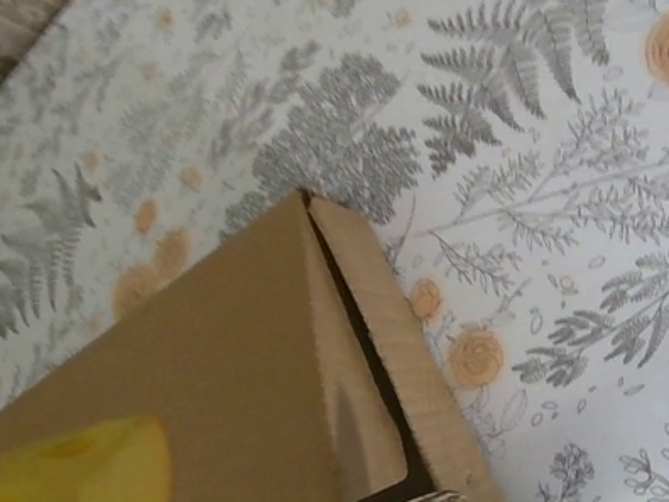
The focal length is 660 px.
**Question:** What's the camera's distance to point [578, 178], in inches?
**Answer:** Point [578, 178] sits about 11.7 inches away.

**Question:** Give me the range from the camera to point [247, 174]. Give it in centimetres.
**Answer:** Close to 41.7 centimetres.

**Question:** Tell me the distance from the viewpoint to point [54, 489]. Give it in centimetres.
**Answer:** The camera is 7.7 centimetres from point [54, 489].

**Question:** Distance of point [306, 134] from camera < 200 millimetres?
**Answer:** No

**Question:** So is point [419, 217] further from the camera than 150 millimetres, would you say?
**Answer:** Yes

